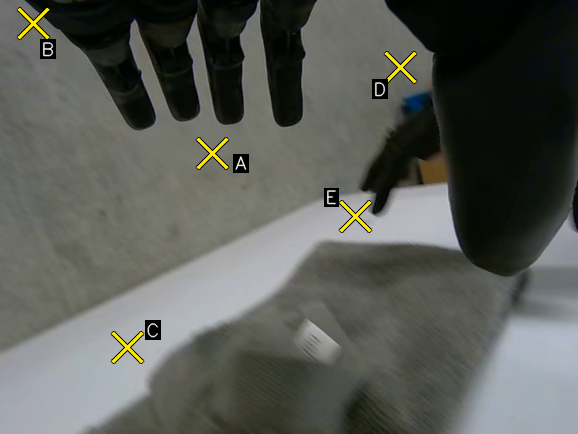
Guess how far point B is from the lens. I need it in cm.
about 57.0 centimetres

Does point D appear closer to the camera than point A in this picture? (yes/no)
no

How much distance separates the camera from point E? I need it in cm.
about 76.7 centimetres

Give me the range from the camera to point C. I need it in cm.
about 43.1 centimetres

